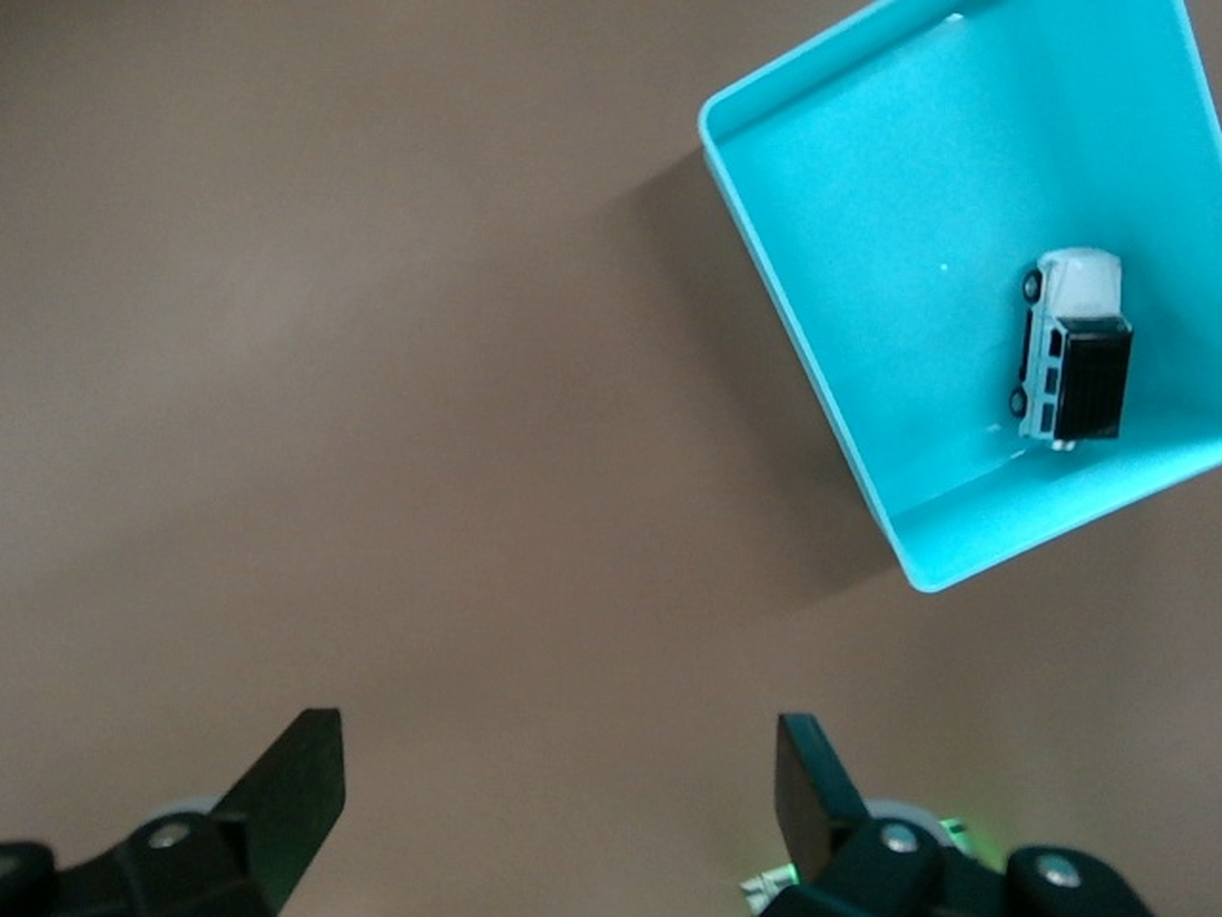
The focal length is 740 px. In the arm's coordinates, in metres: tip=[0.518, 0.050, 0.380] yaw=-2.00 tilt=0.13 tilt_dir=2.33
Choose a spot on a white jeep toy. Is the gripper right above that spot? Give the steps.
White jeep toy: pixel (1066, 400)
Going straight down, the gripper lands at: (620, 418)
Error right in the image ≈ 0.288 m
Error up in the image ≈ 0.022 m
Image right, in the arm's axes = (cos(yaw), sin(yaw)) = (cos(-2.00), sin(-2.00)) = (-0.416, -0.909)
Image up, in the arm's axes = (-sin(yaw), cos(yaw)) = (0.909, -0.416)
Move = error right × image right + error up × image up = 0.288 × (-0.416, -0.909) + 0.022 × (0.909, -0.416) = (-0.100, -0.271) m
New position = tip + move = (0.518, 0.050) + (-0.100, -0.271) = (0.418, -0.221) m
Length of the move = √((-0.100)² + (-0.271)²) = 0.289 m
Lined up (within 0.02 m)? 0.289 ≥ 0.02, so no
